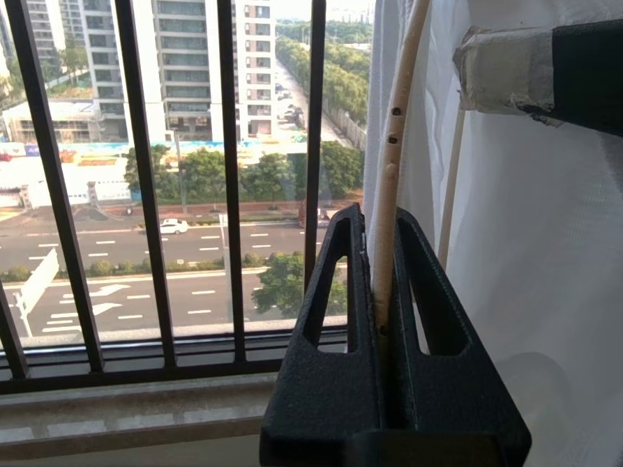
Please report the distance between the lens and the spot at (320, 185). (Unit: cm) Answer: 91.5cm
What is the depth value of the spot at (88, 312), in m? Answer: 0.968m
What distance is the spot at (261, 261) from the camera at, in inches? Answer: 37.7in
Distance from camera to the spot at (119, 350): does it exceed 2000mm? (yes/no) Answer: No
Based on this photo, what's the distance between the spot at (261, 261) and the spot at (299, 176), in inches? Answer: 7.8in
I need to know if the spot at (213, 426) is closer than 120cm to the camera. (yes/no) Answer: Yes
